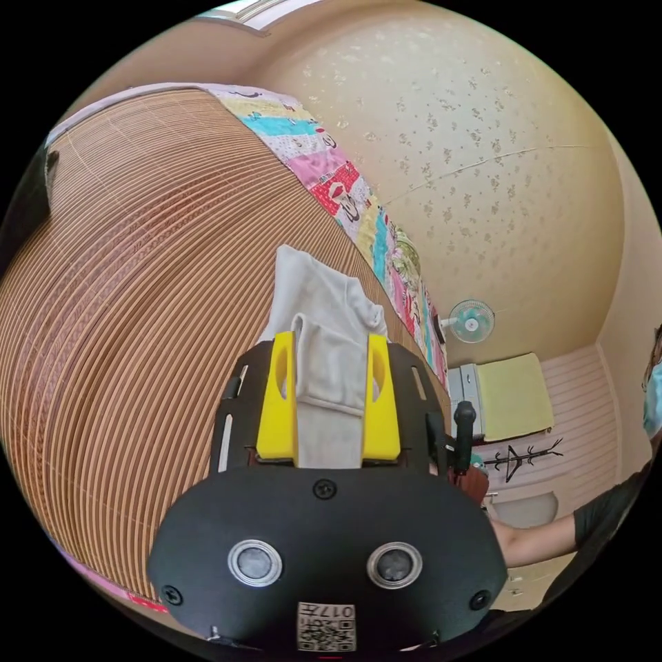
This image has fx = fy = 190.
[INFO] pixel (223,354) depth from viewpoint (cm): 21
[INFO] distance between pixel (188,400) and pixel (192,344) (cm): 6
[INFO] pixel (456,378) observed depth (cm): 219
